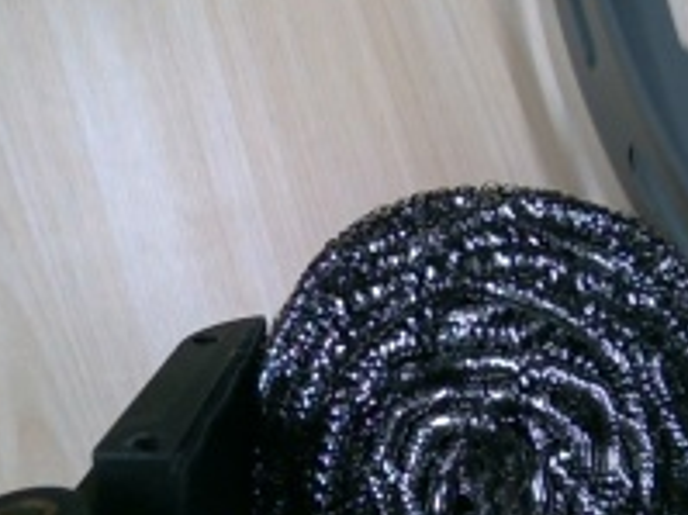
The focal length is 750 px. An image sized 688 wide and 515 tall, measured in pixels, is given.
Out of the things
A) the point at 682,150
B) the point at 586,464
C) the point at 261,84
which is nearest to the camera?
the point at 586,464

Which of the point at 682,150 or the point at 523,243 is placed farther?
the point at 682,150

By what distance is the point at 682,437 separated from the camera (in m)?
0.066

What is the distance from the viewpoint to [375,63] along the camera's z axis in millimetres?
199

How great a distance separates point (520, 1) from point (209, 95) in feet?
0.277

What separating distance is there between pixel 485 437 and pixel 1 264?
0.179 metres

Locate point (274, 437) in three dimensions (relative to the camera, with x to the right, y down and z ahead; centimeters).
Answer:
(-0.7, 1.8, 7.3)

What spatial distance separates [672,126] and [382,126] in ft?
0.238

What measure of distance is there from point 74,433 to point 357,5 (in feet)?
0.444

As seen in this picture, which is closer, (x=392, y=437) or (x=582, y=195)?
(x=392, y=437)

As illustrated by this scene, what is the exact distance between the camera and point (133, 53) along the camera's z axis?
211mm

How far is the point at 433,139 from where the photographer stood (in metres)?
0.194

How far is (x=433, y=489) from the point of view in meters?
0.067

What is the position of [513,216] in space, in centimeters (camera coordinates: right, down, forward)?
(1.6, -0.4, 7.0)

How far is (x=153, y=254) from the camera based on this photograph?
204mm

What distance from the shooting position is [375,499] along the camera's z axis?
0.068m

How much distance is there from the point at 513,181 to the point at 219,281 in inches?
3.15

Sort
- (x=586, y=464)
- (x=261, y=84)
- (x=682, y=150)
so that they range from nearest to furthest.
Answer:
(x=586, y=464), (x=682, y=150), (x=261, y=84)

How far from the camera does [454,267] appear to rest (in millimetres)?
69

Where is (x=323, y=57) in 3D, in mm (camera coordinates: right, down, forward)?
(-5, -52, 202)

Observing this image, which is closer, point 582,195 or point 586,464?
point 586,464

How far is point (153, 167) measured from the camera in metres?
0.206

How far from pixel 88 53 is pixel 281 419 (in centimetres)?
16.9
